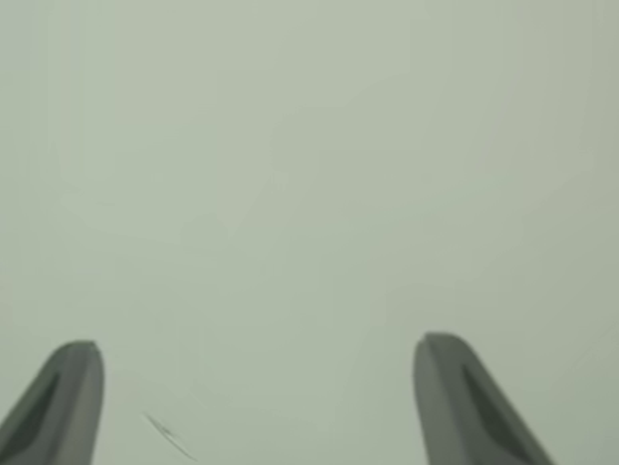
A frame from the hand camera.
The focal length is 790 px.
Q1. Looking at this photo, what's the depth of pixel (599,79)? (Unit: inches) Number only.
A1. 19.0

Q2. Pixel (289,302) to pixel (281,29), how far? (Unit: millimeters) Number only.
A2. 196

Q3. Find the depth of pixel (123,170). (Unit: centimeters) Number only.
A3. 57.2

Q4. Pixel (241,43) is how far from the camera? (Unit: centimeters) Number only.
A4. 51.7

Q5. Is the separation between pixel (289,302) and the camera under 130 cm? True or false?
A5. true

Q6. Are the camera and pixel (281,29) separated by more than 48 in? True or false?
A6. false

